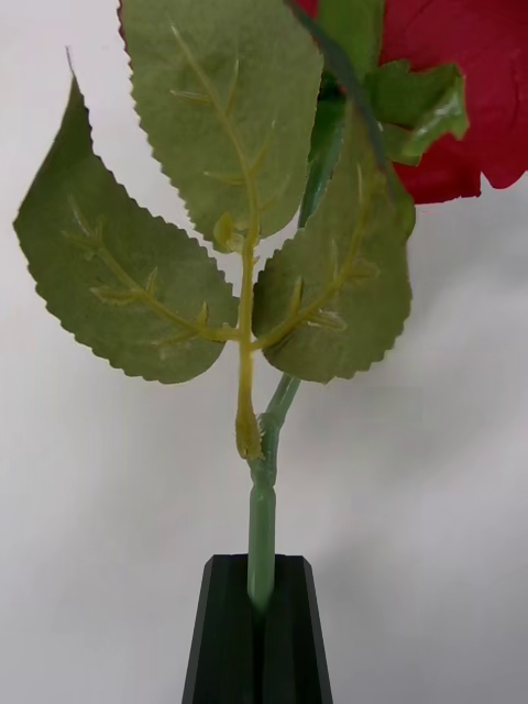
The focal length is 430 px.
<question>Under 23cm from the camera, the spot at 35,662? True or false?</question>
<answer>True.</answer>
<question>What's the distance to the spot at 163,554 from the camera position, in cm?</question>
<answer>About 14.7cm.</answer>
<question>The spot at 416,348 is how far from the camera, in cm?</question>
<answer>About 16.0cm.</answer>
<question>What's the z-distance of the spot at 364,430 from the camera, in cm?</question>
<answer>About 15.3cm.</answer>
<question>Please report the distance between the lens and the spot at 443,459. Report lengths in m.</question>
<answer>About 0.149m.</answer>
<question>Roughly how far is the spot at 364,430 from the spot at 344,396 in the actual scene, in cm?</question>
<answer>About 1.4cm.</answer>
